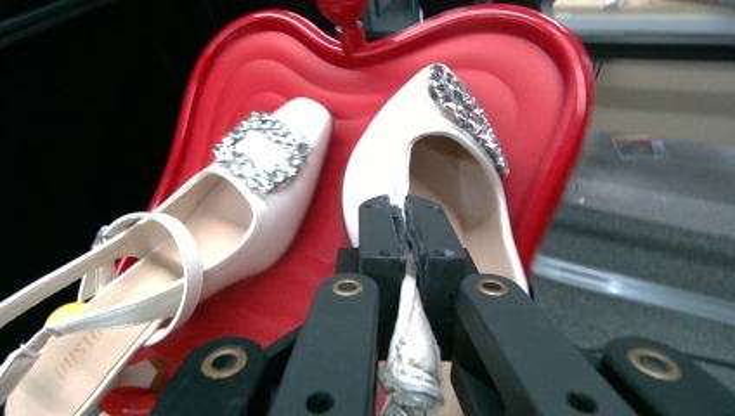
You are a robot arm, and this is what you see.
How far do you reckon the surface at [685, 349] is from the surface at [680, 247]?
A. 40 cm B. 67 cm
A
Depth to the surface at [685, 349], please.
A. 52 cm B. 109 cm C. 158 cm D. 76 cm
B
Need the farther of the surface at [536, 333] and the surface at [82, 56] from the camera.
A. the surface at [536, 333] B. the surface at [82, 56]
B
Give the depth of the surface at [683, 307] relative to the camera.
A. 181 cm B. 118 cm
B
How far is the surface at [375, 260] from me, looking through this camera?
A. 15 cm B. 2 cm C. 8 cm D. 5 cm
C
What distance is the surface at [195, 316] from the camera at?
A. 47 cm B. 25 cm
B
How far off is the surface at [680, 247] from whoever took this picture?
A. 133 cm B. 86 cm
A
